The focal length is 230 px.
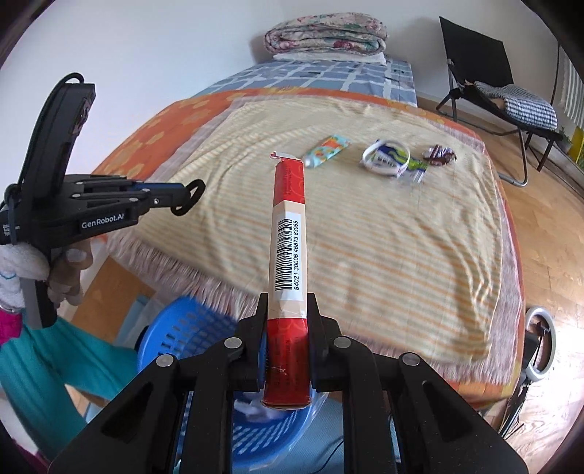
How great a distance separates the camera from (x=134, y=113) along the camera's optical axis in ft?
2.17

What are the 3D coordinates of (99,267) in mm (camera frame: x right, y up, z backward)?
(-801, -106, -706)

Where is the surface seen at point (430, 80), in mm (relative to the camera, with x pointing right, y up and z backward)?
(1090, 1229, -1109)

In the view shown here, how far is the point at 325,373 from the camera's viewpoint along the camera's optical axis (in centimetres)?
6.7

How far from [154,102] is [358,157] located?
36.99 inches

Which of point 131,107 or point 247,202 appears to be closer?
point 247,202

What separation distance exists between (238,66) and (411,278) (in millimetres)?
1468

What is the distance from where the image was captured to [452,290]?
19.5cm

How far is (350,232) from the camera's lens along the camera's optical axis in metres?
0.25

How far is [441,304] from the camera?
191 mm

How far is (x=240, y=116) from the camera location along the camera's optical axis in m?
0.46

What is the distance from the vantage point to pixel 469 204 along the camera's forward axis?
0.25 m

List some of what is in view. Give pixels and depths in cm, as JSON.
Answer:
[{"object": "blue basket", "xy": [190, 328], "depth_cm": 33.4}]

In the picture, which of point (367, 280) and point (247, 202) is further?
point (247, 202)

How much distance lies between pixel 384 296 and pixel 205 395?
198 millimetres

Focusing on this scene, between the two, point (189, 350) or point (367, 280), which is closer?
point (367, 280)

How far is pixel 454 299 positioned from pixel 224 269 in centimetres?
26.1

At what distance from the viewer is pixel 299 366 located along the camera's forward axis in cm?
7.9
